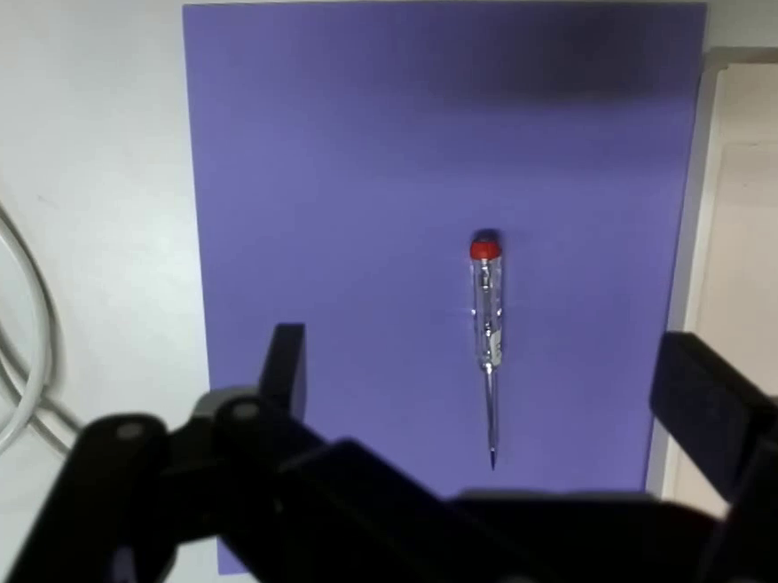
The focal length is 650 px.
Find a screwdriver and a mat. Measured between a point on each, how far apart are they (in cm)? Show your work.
Screwdriver: at (488, 309), depth ≈ 35.1 cm
Mat: at (341, 160), depth ≈ 34.3 cm
Difference in the image plane ≈ 11.2 cm
Depth difference = 35.1 - 34.3 = 0.8 cm
Distance = sqrt(difference in the image plane^2 + depth difference^2) = sqrt(11.2^2 + 0.8^2) = 11.2 cm
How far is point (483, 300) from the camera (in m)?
0.35
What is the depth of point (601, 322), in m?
0.36
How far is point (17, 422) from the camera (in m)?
0.38
